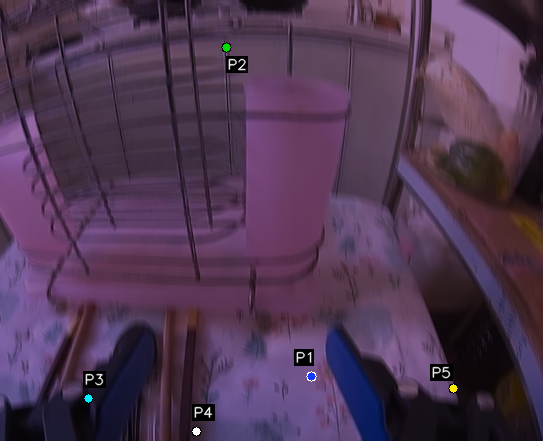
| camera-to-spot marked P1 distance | 18 cm |
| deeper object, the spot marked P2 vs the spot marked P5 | the spot marked P2 |
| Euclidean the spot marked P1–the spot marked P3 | 16 cm |
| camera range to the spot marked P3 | 6 cm |
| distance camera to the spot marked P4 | 14 cm |
